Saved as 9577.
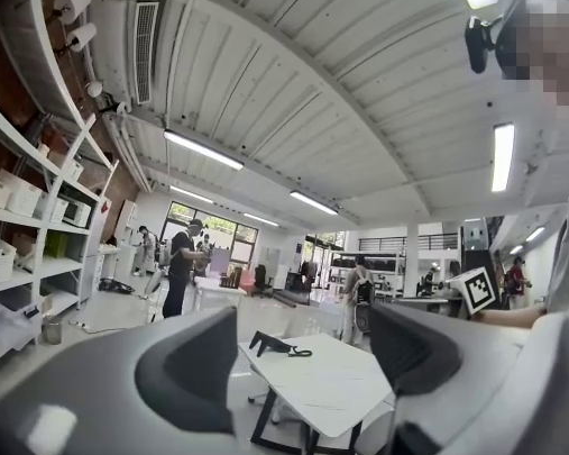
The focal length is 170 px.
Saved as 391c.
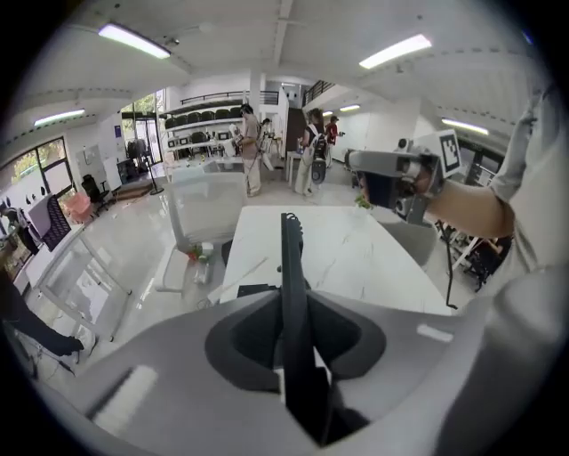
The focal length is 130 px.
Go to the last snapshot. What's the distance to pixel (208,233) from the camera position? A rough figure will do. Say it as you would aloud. seventy-four centimetres
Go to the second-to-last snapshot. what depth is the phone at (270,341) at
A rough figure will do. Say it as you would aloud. eighty-three centimetres
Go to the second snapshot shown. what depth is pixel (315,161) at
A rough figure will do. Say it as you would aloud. two hundred twelve centimetres
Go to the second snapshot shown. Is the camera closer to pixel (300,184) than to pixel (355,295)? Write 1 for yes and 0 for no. 0
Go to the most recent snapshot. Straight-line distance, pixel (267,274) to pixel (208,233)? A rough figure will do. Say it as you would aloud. fifty-eight centimetres
